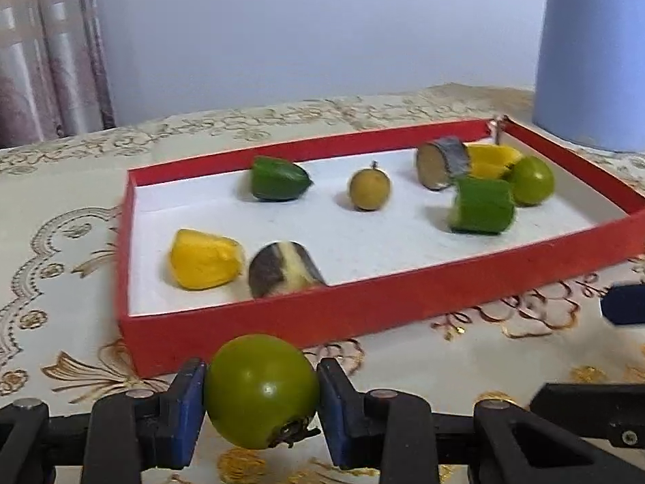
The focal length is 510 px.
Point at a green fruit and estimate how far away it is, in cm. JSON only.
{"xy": [259, 383], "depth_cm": 13.0}
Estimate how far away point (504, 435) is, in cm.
7.9
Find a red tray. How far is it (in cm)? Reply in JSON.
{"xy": [350, 309], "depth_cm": 22.5}
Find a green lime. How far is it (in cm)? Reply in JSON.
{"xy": [532, 176], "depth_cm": 31.9}
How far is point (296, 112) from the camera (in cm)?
56.8
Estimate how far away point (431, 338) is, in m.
0.23
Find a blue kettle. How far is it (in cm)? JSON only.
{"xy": [604, 81], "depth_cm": 41.3}
